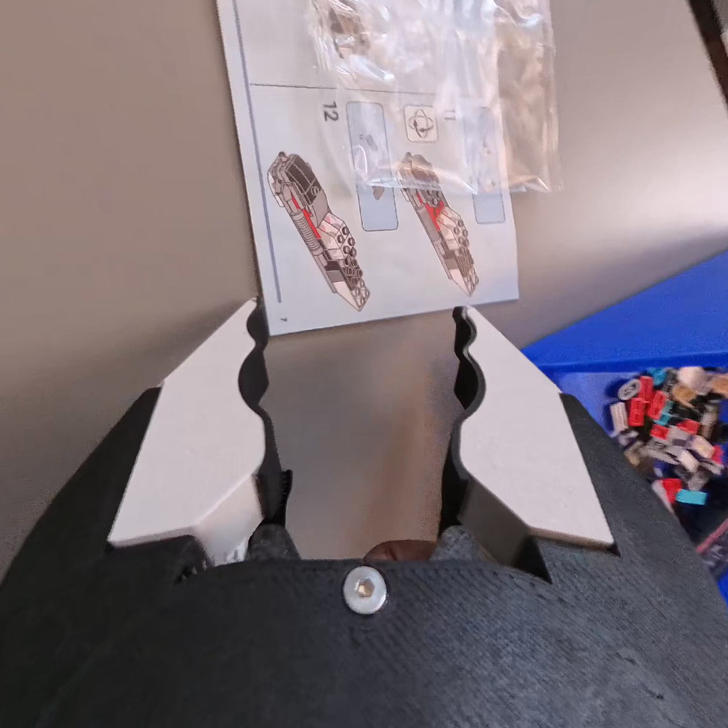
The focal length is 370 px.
The surface at (14, 103) — depth in inches? Roughly is fine.
5 inches.
Along the viewing direction, how far away is the surface at (200, 12) in inches? Roughly is fine.
5 inches.
Figure out whether the open instruction booklet near (382, 252) or the surface at (636, 279) is nearer the camera.
The open instruction booklet near (382, 252).
How far from the camera would you say the surface at (350, 114) is in inches? Roughly is fine.
6 inches.
Which sits in front relative to the camera, the tan table near (71, 139) or the surface at (632, 95)?
The tan table near (71, 139).
